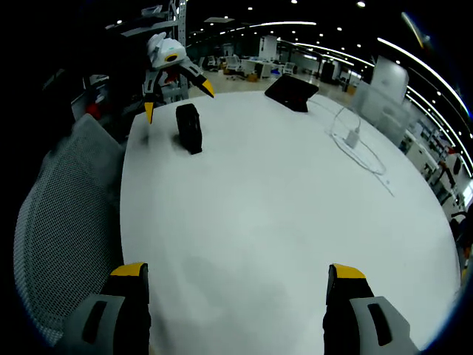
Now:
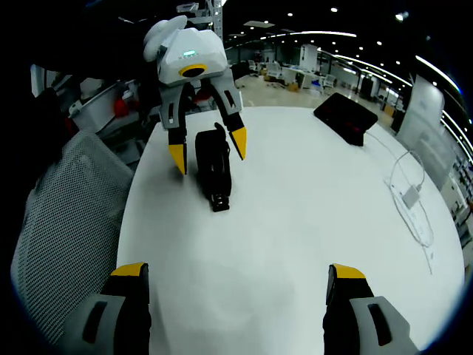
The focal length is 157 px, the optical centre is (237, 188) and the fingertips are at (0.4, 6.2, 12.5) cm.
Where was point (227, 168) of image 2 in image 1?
[198, 126]
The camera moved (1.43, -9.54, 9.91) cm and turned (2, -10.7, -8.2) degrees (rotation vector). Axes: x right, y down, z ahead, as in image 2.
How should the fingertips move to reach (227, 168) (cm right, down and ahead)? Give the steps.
Match in image 1: (198, 126)
Lens distortion: too large to triangulate
Depth by eye ~ 20.9 cm
Right of the camera = (x - centre x) * depth / focal length = (227 - 237) * 20.9 / 157 = -1.3 cm
Down from the camera = (y - centre y) * depth / focal length = (168 - 188) * 20.9 / 157 = -2.7 cm
Offset = (right, down, depth) - fingertips = (-1.3, -2.7, 20.9) - (0.4, 6.2, 12.5) = (-1.7, -8.9, 8.4) cm
Would closing now pinch that exact spot? no
